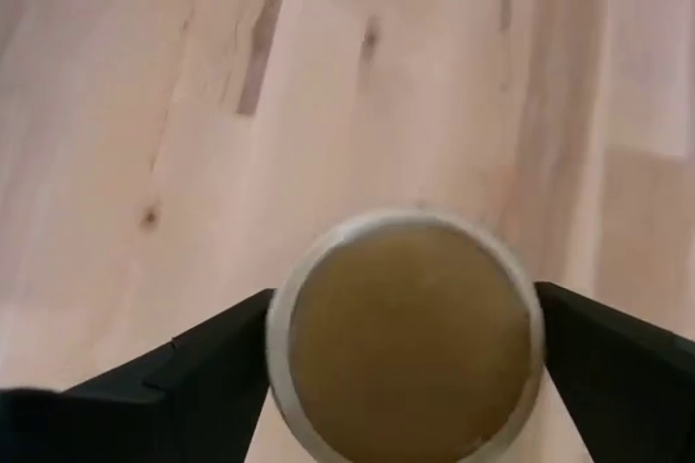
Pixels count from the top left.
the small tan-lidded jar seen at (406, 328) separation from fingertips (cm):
1.9
